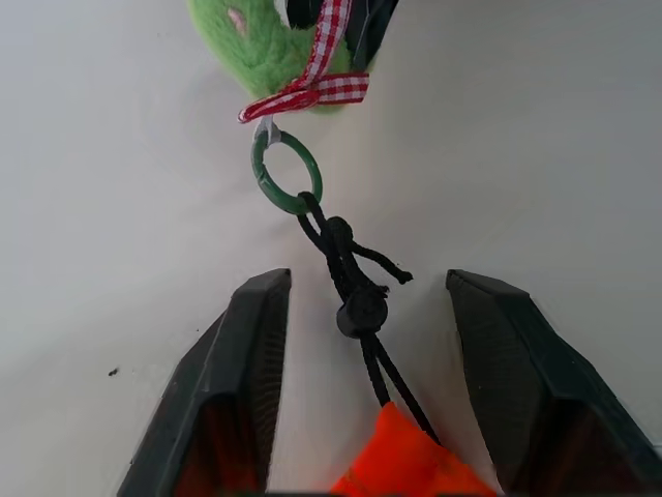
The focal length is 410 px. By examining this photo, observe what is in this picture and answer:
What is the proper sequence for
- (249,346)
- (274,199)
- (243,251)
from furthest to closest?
1. (243,251)
2. (274,199)
3. (249,346)

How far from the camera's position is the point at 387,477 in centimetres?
8.3

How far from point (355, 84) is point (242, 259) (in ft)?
0.179

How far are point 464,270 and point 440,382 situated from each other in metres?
0.029

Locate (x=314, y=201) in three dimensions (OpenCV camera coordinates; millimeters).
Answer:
(-4, -11, 98)

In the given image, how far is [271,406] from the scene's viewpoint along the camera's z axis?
8.7cm

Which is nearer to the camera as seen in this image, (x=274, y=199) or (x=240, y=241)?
(x=274, y=199)

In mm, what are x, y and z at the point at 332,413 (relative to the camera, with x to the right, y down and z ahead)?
(0, 39, 96)

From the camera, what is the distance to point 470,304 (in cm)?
9.5

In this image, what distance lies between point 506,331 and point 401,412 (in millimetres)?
34

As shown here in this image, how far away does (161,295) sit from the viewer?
114 mm

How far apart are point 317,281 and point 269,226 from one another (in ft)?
0.070

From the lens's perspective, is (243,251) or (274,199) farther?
(243,251)

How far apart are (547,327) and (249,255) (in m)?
0.076

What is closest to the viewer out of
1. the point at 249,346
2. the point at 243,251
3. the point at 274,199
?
the point at 249,346

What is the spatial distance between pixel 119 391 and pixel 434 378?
8.0 centimetres

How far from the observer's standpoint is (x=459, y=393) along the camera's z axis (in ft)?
0.310

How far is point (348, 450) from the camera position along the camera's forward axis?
0.304 feet

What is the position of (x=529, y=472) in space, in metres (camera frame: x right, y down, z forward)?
(0.034, 0.038, 0.070)

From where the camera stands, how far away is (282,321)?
10.2 cm

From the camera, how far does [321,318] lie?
107 mm

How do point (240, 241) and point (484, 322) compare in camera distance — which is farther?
point (240, 241)

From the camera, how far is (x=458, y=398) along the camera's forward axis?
0.308ft
